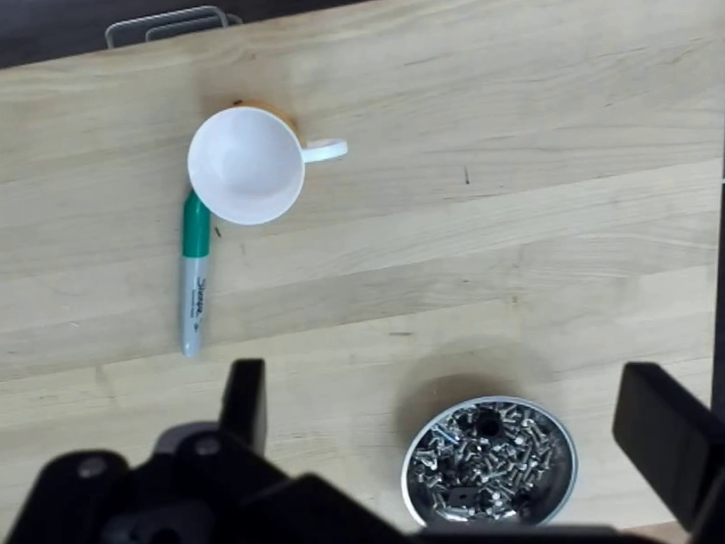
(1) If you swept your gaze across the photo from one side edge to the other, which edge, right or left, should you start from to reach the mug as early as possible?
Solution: Left.
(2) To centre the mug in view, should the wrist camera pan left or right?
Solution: Left.
